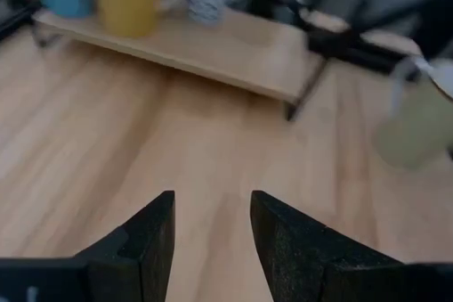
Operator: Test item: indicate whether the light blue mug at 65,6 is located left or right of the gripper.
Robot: left
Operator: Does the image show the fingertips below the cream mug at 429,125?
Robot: yes
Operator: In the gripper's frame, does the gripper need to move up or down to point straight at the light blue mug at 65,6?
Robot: up
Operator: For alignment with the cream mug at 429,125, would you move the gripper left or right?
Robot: right
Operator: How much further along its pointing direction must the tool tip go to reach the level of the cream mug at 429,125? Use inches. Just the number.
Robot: 9.7
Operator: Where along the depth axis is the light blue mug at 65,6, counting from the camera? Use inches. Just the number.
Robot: 16.3
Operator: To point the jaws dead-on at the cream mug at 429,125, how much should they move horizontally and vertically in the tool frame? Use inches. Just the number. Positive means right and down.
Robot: 11.1, 1.1
